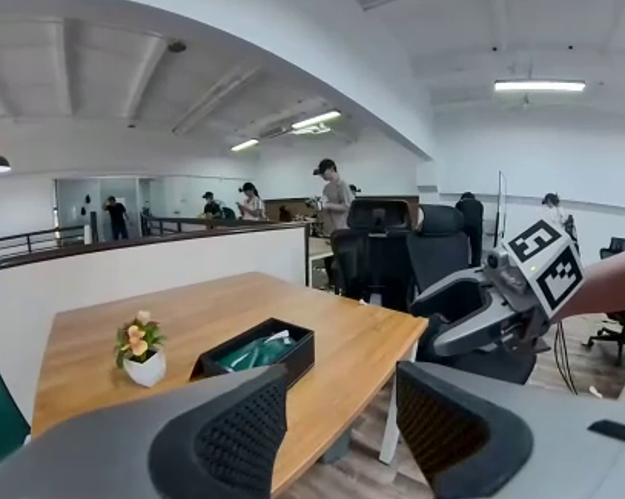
Is the point at (381, 88) more in the foreground than the point at (205, 140)?
Yes.
Is it the point at (278, 186) or the point at (529, 364) that's farther from the camera?
point at (278, 186)
The point at (228, 320) vs the point at (467, 398), which is nearer the lens?
point at (467, 398)
